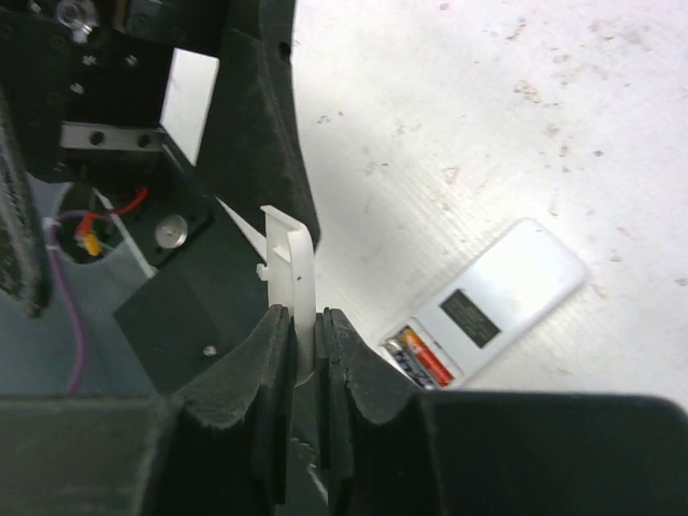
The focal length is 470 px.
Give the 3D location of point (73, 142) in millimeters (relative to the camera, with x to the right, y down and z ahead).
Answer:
(-101, -43, 167)

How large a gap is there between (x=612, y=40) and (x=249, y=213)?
0.30 meters

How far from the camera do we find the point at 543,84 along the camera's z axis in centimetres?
33.8

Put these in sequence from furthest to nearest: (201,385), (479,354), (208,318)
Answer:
(208,318)
(479,354)
(201,385)

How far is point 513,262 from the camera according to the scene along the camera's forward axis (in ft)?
0.98

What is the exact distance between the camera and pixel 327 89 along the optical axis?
15.13 inches

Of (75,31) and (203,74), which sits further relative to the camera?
(203,74)

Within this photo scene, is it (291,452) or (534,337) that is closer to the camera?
(534,337)

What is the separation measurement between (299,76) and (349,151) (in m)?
0.09

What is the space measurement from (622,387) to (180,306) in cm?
31.3

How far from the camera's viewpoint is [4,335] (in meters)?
0.42

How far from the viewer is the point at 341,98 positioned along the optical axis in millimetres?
379

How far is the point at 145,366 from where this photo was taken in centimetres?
36.9

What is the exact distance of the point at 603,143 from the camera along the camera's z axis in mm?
319

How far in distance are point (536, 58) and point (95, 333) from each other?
416 mm

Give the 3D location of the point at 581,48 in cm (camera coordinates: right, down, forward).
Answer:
(16.7, -14.7, 33.7)

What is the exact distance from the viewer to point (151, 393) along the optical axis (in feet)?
1.20

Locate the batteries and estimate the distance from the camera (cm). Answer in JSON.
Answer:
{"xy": [423, 357], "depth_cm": 30.5}

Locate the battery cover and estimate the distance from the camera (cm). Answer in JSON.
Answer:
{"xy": [294, 274], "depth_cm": 13.4}
